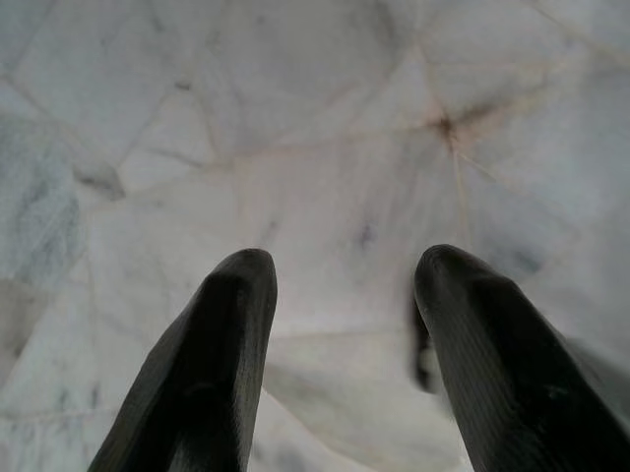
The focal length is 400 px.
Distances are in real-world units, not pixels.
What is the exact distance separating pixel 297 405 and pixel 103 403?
1.345 feet

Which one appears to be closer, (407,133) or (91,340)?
(407,133)

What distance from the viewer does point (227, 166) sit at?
28.46 inches

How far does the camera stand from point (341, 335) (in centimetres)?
68.1

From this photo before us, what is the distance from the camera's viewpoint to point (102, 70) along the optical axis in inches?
32.43

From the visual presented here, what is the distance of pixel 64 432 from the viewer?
822 mm

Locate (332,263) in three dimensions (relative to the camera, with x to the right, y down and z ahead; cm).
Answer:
(2.4, 4.4, 68.1)

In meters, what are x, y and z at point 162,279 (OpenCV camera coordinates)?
(-0.297, 0.082, 0.765)

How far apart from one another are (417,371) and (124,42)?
2.795 feet

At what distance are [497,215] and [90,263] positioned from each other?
0.771 meters

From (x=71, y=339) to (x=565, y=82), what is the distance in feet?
3.338

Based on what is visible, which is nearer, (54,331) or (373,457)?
(373,457)

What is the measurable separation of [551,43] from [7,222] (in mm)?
1087

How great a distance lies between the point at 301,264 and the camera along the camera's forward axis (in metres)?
0.692

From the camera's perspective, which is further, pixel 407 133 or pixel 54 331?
pixel 54 331

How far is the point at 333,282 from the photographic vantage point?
681 millimetres

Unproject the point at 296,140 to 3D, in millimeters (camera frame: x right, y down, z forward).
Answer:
(-37, -167, 691)

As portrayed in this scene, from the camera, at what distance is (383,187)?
2.175 ft

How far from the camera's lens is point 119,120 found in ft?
2.661

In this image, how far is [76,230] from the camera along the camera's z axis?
0.817 meters

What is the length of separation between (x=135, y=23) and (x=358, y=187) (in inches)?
22.98
